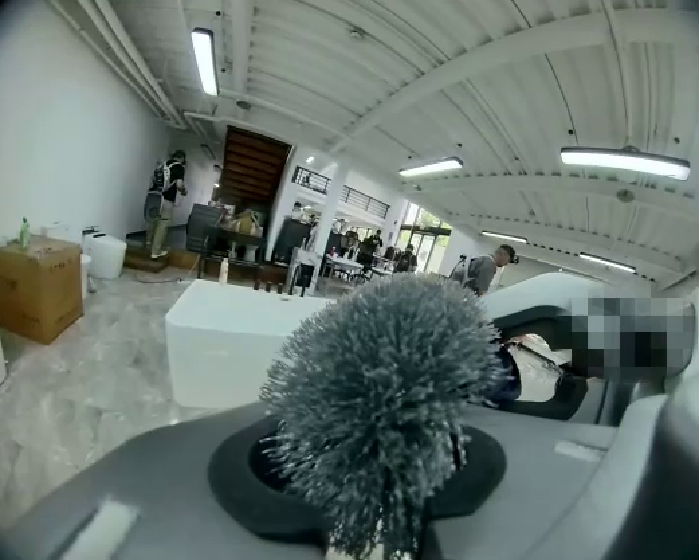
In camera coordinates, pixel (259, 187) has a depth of 436 centimetres.
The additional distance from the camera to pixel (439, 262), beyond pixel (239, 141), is 201 centimetres.
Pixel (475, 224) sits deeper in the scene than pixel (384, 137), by 187 centimetres.
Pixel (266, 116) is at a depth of 272 centimetres.
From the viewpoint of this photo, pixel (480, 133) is 178 centimetres away.
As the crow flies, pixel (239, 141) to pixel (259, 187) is 121 centimetres.
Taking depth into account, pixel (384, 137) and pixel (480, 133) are 142 centimetres apart.
